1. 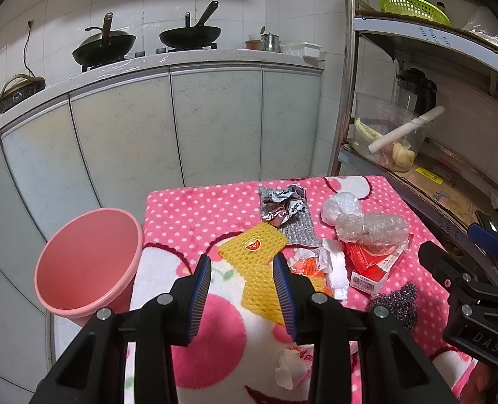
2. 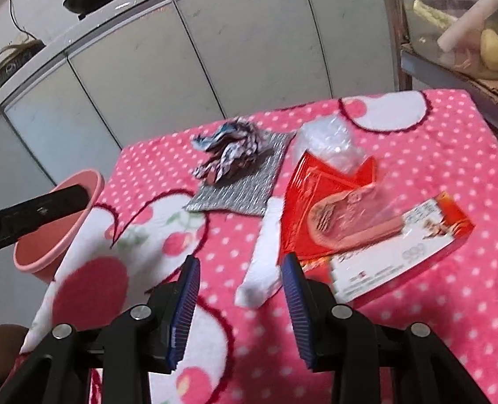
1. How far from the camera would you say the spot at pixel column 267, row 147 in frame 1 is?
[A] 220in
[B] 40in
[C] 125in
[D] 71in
B
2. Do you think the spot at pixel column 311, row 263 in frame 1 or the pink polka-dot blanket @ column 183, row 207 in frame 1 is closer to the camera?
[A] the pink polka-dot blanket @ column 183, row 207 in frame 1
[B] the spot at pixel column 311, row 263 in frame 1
B
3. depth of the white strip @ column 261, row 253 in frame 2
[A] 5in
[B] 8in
B
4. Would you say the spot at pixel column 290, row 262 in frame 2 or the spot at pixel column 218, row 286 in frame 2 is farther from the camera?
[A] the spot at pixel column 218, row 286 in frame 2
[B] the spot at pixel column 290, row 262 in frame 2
A
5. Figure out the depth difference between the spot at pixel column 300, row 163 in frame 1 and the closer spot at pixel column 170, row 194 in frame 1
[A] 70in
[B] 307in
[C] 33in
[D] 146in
C
